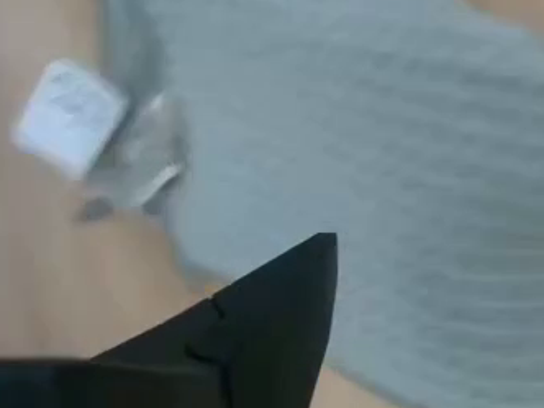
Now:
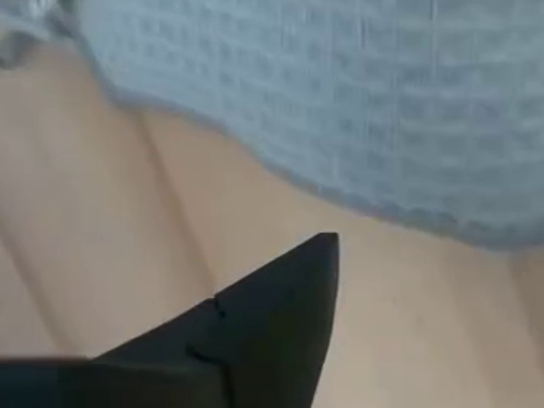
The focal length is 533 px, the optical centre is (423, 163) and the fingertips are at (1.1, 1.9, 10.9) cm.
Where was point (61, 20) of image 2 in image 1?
[155, 204]
